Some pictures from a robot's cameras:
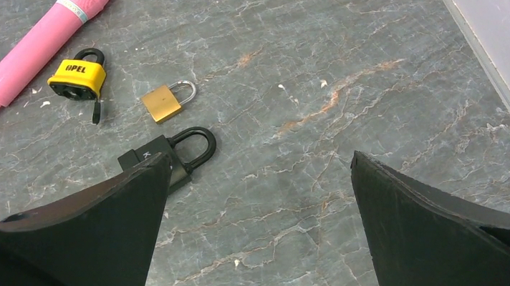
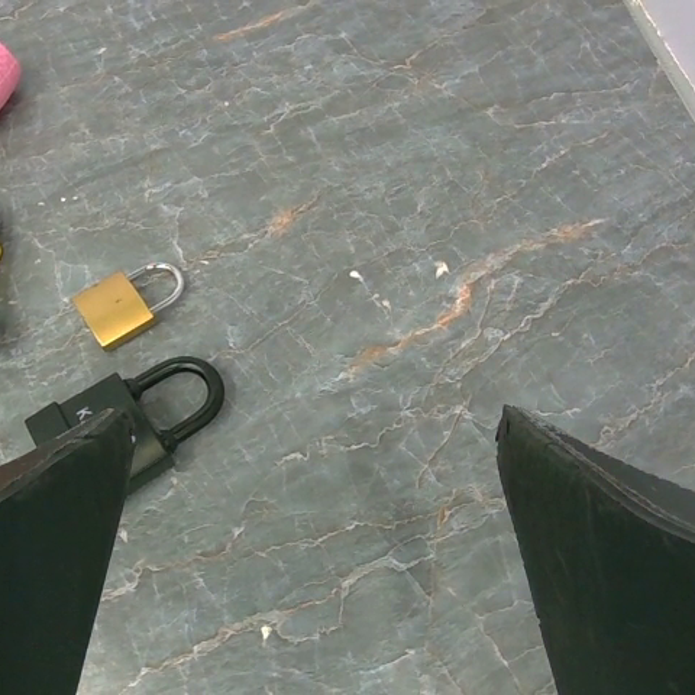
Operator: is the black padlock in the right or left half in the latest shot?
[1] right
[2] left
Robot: 2
